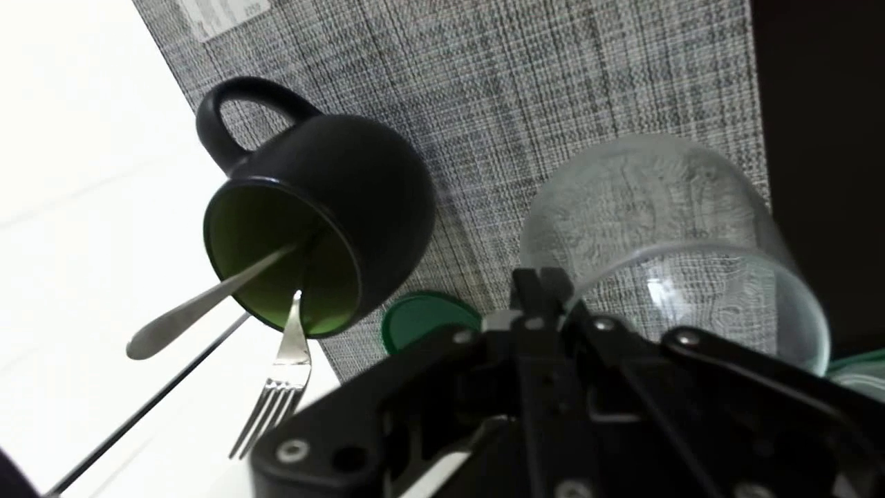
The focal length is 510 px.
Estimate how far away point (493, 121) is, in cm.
28.7
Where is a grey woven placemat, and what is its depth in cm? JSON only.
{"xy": [511, 81], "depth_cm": 27.3}
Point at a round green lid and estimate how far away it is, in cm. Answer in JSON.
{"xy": [425, 310], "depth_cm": 36.8}
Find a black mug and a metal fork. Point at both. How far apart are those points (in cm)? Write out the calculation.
Black mug: at (333, 180), depth ≈ 22.8 cm
Metal fork: at (290, 371), depth ≈ 24.6 cm
Offset in the image plane ≈ 9.3 cm
Depth offset = 24.6 - 22.8 = 1.8 cm
Straight-line distance = √(offset in the image plane² + depth offset²) = √(9.3² + 1.8²) = 9.5 cm
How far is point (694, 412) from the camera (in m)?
0.089
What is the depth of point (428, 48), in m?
0.278
